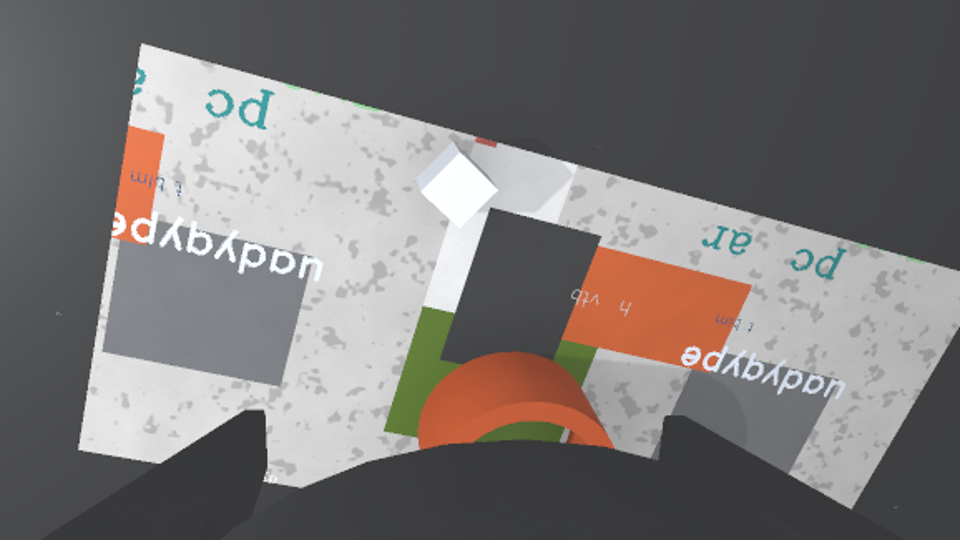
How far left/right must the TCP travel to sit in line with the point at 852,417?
right by 0.245 meters
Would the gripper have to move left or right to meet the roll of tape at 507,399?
right
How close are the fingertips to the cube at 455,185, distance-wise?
about 0.178 meters
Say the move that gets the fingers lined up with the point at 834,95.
right by 0.194 meters; up by 0.056 meters
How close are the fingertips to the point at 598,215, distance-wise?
about 0.225 meters
